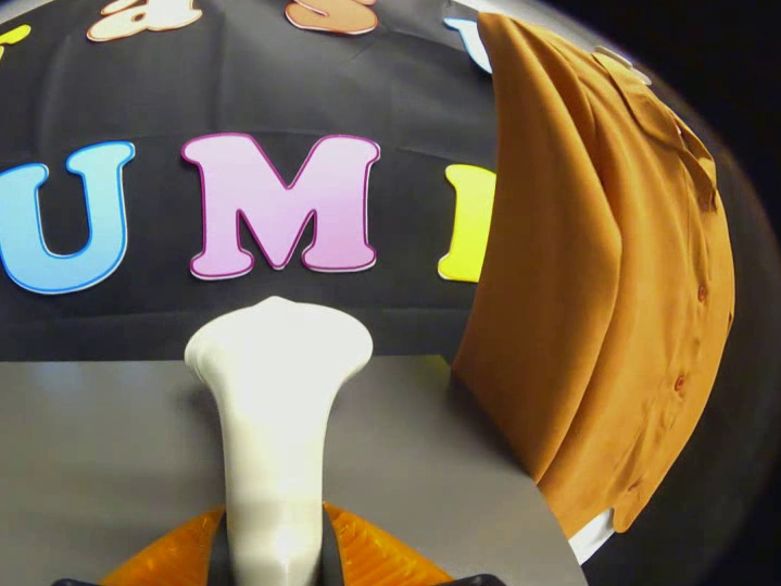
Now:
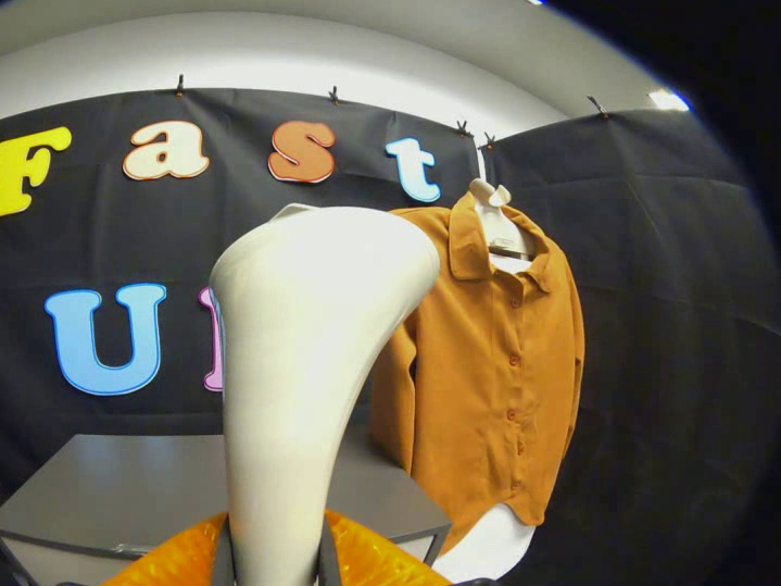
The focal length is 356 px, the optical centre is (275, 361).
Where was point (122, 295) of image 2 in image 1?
[74, 161]
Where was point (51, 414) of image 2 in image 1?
[1, 327]
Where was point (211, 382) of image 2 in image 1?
[200, 267]
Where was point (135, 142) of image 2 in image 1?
[105, 13]
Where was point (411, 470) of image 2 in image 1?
[543, 483]
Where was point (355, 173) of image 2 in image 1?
[408, 33]
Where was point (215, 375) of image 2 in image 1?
[206, 258]
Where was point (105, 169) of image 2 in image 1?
[65, 41]
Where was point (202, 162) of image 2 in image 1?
[193, 14]
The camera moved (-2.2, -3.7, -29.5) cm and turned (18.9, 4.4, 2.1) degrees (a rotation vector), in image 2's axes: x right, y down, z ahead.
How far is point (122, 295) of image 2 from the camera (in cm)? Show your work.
Match in image 1: (74, 161)
Lens distortion: too large to triangulate
Depth: about 85.5 cm
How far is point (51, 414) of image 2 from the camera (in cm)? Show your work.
Match in image 1: (1, 327)
Lens distortion: too large to triangulate
Depth: about 84.4 cm
